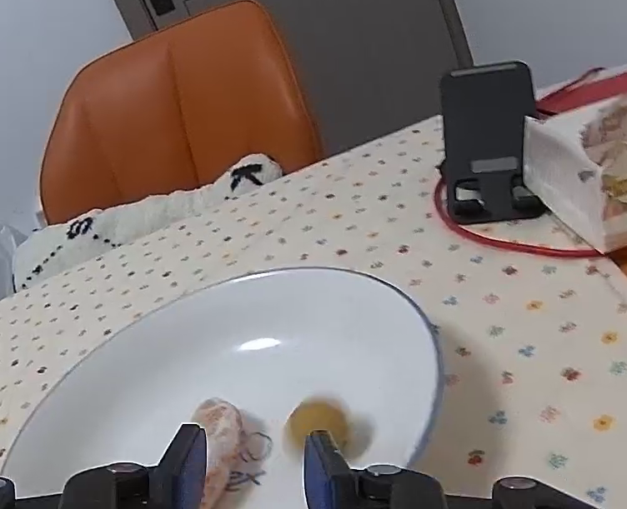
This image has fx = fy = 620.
Of point (501, 118) and point (622, 89), which is a longer way from the camera?
Answer:
Point (622, 89).
depth check: point (387, 452) beyond point (10, 37)?
Answer:
No.
i need the depth for point (610, 182)
[m]
Answer:
0.276 m.
What's the depth to point (178, 308)? [m]
Answer:
0.335 m.
What distance is point (448, 201) from the camera at? [m]
Answer:
0.388 m.
